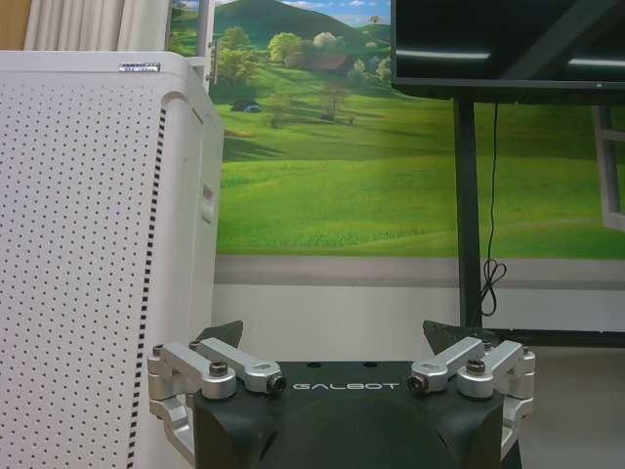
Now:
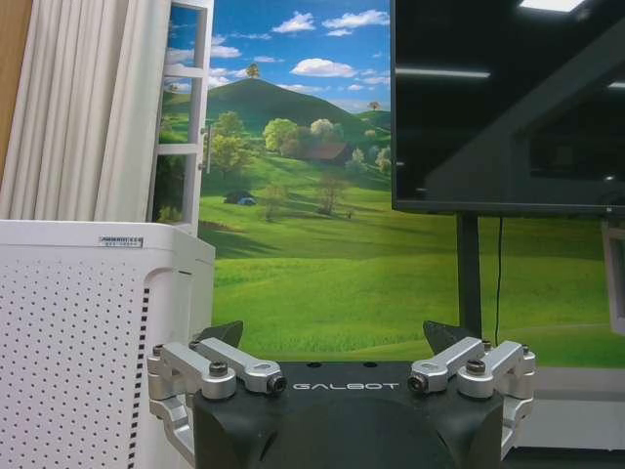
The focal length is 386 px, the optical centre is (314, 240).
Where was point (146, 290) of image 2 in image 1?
[163, 111]
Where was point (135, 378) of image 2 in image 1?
[152, 185]
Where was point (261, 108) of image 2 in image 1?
[266, 23]
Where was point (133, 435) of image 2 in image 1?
[150, 236]
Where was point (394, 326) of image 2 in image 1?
[394, 222]
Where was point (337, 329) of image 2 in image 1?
[339, 226]
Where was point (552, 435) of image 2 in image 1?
[546, 321]
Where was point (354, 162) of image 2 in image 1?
[356, 72]
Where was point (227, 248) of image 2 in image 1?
[234, 152]
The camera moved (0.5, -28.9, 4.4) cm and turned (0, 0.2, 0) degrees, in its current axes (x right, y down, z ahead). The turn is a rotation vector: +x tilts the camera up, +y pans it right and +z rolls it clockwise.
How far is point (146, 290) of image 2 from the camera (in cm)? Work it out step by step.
Match in image 1: (163, 111)
Lens distortion: small
Without the rotation = (163, 111) rotated by (0, -0.2, 0) degrees = (161, 111)
Disparity in y = 111 − 290 = -179 px
Pixels from centre = 111 − 240 = -129 px
Depth = (focal length × move down − pixels from centre × move ahead) ÷ disparity = (386 × (-28.9) − (-129) × 4.4) ÷ (-179) = (-11155.4 − (-567.6)) ÷ (-179) = -10587.8 ÷ (-179) = 59.1 cm
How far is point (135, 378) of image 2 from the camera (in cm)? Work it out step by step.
Match in image 1: (152, 185)
Lens distortion: small
Without the rotation = (152, 185) rotated by (0, -0.2, 0) degrees = (150, 185)
Disparity in y = 185 − 378 = -193 px
Pixels from centre = 185 − 240 = -55 px
Depth = (focal length × move down − pixels from centre × move ahead) ÷ disparity = (386 × (-28.9) − (-55) × 4.4) ÷ (-193) = (-11155.4 − (-242)) ÷ (-193) = -10913.4 ÷ (-193) = 56.5 cm
